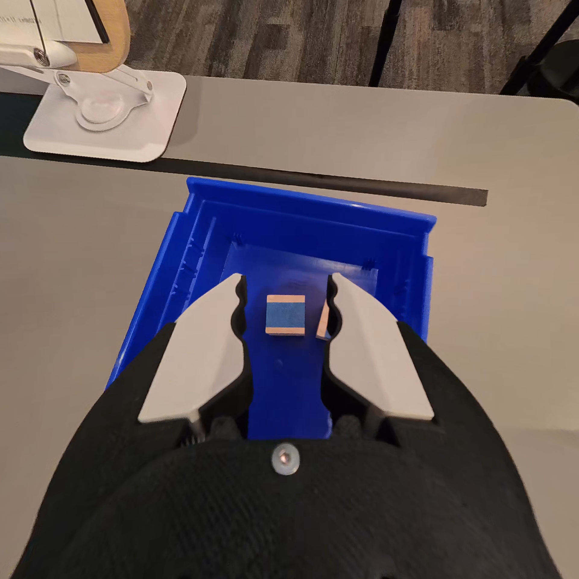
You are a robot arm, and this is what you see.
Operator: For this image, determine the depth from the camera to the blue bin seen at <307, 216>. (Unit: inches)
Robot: 8.8
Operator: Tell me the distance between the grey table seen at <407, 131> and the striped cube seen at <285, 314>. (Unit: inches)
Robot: 12.2
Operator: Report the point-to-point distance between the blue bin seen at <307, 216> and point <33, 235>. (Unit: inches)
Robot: 14.8
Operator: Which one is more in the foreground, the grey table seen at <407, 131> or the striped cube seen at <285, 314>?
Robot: striped cube
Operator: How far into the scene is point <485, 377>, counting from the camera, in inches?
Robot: 10.0
